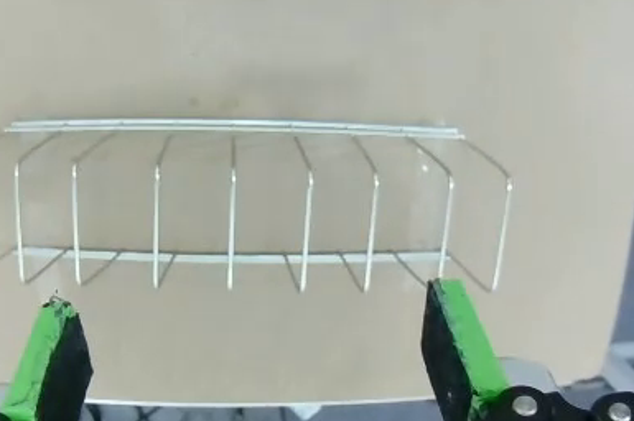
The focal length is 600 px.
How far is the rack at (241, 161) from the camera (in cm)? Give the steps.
Physical size ≈ 11.2 cm
Opposite edges: (228, 288), (232, 120)
Apparent size = √((232 - 228)² + (288 - 120)²) = 168 px
Depth = focal length × physical size / apparent size = 600 × 11.2 / 168 = 40.0 cm
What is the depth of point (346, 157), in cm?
39.1
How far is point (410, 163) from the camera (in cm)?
39.2
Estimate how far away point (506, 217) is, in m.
0.397
